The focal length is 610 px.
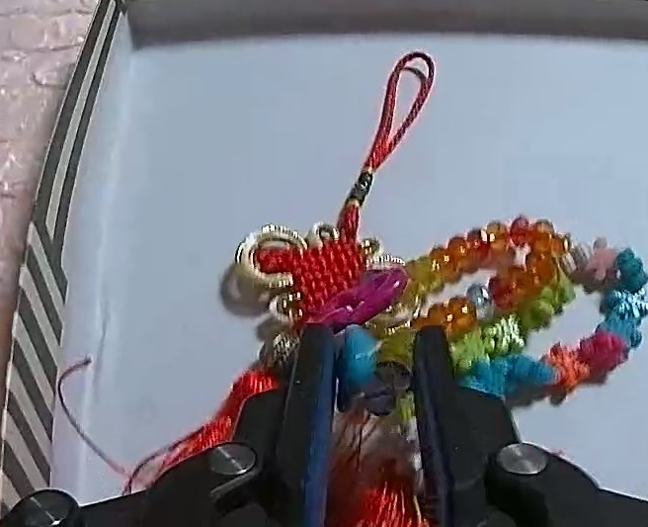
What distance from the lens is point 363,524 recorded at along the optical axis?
116mm

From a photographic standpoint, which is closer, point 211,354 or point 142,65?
point 211,354

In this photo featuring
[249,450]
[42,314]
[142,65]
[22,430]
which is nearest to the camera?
[249,450]

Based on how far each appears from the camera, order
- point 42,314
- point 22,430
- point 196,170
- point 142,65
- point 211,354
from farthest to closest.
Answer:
point 142,65 → point 196,170 → point 211,354 → point 42,314 → point 22,430

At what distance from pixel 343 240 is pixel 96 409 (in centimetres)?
8.1

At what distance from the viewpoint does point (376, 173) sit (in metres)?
0.191

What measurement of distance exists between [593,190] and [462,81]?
0.065 m

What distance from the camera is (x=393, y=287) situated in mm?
155

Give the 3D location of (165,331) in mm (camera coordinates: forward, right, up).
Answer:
(159, -42, -19)

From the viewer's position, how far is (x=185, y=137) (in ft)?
0.651

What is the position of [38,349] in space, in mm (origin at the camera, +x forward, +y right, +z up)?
(125, -64, -20)

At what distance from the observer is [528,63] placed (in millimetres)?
225

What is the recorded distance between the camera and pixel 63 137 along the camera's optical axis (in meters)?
0.155

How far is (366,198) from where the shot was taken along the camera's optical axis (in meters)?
0.185

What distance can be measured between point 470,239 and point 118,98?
0.130m

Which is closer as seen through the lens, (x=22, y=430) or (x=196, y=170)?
(x=22, y=430)

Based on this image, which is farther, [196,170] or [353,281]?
[196,170]

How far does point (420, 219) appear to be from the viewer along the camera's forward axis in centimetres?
18.1

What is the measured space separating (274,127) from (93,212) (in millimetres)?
67

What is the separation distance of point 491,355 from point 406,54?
127 mm

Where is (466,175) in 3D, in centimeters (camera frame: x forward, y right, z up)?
(19.2, 4.6, 2.8)

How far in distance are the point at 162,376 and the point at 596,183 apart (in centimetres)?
15.0

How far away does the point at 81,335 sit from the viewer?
15.2cm
